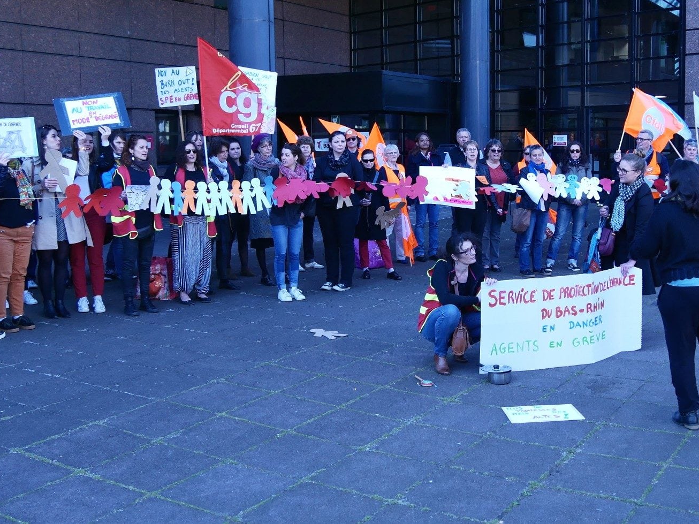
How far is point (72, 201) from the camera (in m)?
8.320
